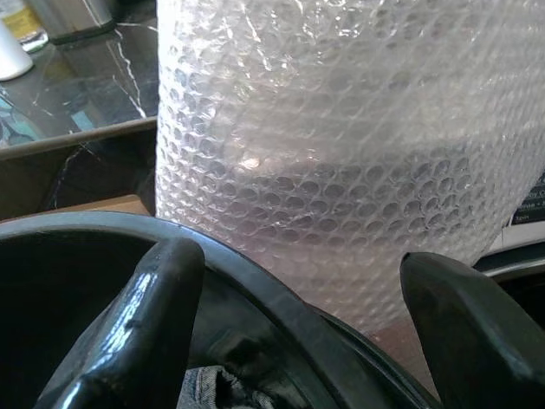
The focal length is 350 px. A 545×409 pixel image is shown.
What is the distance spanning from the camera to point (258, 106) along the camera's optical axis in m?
0.138

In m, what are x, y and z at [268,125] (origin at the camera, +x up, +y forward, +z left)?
(0.032, 0.142, 0.002)

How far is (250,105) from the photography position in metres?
0.138

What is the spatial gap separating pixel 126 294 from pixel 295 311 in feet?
0.156

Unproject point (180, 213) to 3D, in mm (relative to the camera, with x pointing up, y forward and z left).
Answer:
(-5, 189, 49)

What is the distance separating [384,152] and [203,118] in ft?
0.244

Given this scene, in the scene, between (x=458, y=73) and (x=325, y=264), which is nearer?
(x=458, y=73)

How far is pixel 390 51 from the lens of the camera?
12.2 cm

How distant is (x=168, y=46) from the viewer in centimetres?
14.3

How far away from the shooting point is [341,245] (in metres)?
0.165

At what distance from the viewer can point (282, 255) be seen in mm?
174

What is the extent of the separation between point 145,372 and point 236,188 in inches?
4.22

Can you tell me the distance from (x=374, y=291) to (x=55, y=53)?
1.958 ft

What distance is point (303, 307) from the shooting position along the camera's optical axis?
0.330 ft

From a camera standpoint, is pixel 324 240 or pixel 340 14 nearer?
pixel 340 14

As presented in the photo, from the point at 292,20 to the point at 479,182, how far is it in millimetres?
109

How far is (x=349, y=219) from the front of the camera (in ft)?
0.513

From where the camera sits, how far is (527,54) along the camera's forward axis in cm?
13.5

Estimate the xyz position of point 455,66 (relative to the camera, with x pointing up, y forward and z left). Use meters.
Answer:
(0.050, 0.126, -0.066)

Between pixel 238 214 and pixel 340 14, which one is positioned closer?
pixel 340 14
